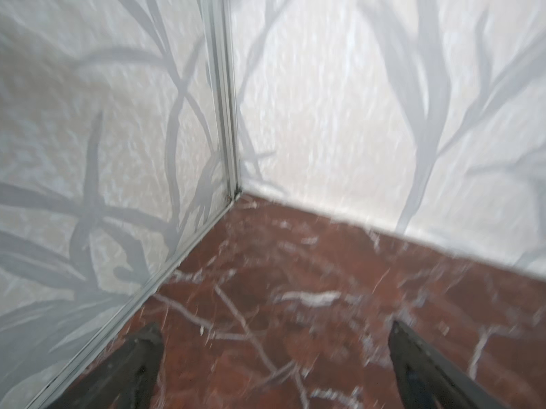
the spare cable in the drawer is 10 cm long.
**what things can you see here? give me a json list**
["reddish-brown marbled surface", "pale panels with a grey branch-like pattern", "metallic corner strip", "two dark gripper fingers"]

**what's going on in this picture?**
a gripper's two dark fingers are over an empty reddish-brown marbled surface, facing a corner where two pale panels with grey branch-like patterns meet.

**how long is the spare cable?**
the spare cable is 10 cm long.

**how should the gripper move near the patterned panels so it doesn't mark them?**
slowly, without scraping them

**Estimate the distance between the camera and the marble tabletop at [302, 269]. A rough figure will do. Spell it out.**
thirty-eight centimetres

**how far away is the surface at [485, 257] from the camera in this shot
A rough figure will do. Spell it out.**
forty-three centimetres

